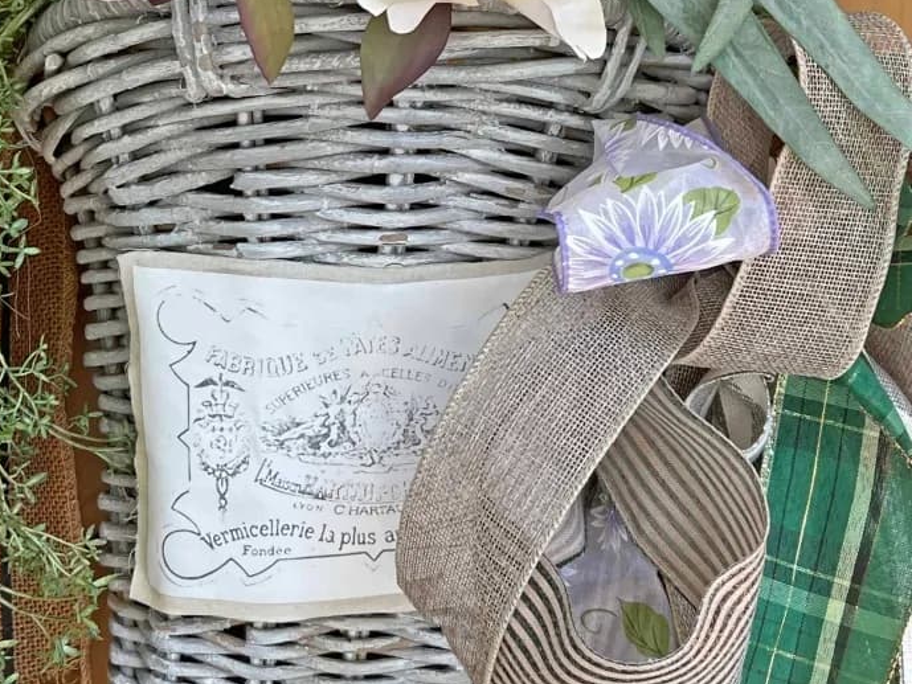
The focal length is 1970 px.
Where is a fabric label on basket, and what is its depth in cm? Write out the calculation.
Location: (290, 424)
Edges: (164, 610), (392, 269)
Size in the image = √((392 − 164)² + (610 − 269)²) = 410 px
True size ≈ 16.4 cm
Distance from the camera = focal length × true size / size in the image = 1970 × 16.4 / 410 = 78.8 cm
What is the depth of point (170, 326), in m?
0.79
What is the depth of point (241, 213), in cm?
77.6
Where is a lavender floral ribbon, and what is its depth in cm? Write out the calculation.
Location: (658, 207)
Edges: (547, 217), (768, 193)
Size in the image = √((768 − 547)² + (217 − 193)²) = 222 px
True size ≈ 8.3 cm
Distance from the camera = focal length × true size / size in the image = 1970 × 8.3 / 222 = 73.7 cm
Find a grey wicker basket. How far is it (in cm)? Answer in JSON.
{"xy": [319, 203], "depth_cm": 77.0}
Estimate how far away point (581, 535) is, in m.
0.83
